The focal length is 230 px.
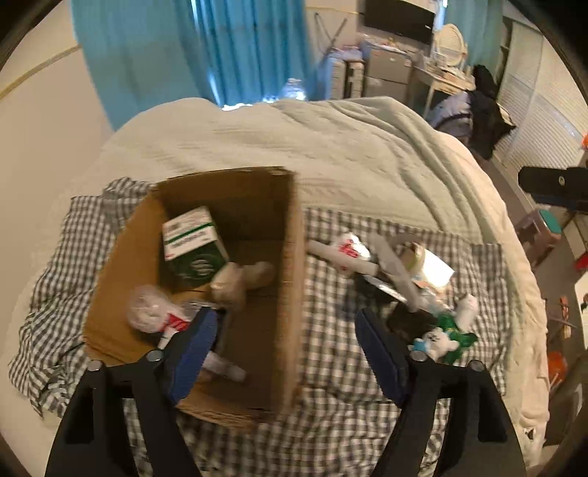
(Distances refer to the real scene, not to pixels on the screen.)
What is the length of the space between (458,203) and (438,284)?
23.9cm

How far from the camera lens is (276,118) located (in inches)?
23.72

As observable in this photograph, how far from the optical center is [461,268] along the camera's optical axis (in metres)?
0.35

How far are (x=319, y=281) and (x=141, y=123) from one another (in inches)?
30.16

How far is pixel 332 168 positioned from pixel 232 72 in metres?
2.12

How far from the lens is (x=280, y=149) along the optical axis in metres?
0.52

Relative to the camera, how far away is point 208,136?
21.38 inches

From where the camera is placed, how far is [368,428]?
0.23 metres

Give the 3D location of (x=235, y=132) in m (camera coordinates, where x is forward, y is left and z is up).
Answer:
(0.548, 0.138, 0.325)

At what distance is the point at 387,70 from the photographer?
1.30 meters

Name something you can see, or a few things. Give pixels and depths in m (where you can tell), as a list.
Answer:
- tape box (426, 264): 0.337 m
- green-and-white carton (193, 246): 0.284 m
- white-and-green toy (441, 336): 0.239 m
- clear bag (147, 308)
- open cardboard box (290, 279): 0.184 m
- pale quilt (331, 147): 0.520 m

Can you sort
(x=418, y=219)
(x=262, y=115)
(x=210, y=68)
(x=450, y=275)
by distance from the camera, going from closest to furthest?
(x=450, y=275)
(x=418, y=219)
(x=262, y=115)
(x=210, y=68)

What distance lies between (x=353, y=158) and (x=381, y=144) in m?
0.11

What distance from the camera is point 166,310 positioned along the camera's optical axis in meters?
0.26

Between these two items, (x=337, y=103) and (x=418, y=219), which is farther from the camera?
(x=337, y=103)

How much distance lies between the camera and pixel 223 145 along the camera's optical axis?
528 millimetres

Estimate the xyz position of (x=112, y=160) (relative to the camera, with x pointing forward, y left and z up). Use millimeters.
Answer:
(469, 494, 259)

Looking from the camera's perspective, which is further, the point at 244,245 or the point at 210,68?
the point at 210,68
